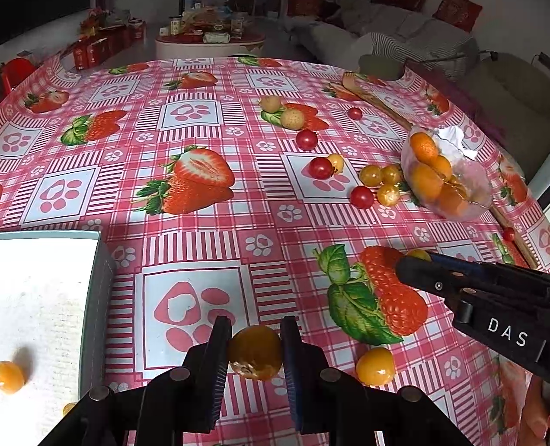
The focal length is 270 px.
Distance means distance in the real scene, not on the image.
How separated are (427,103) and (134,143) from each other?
0.567 m

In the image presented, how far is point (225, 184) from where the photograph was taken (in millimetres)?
220

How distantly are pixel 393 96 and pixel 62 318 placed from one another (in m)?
0.627

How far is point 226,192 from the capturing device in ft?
0.701

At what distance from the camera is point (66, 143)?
0.233 meters

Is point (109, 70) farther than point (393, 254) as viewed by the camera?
Yes

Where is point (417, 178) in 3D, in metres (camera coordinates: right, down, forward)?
(0.142, -0.047, 0.238)

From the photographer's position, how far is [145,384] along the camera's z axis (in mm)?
112

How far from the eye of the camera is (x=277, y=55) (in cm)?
233.8

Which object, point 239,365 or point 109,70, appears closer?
point 239,365

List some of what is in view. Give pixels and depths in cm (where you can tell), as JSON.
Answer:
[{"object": "orange fruit", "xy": [9, 376]}, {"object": "orange-yellow tomato", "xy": [256, 355], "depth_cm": 9.8}]

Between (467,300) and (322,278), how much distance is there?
10.2 centimetres

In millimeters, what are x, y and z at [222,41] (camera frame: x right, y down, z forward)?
(-286, -1100, 1303)

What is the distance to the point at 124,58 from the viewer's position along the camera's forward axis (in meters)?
2.141

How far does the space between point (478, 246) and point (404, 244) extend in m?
0.122

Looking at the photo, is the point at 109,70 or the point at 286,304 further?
the point at 109,70

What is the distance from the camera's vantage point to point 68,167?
208 millimetres

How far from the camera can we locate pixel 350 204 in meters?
0.233
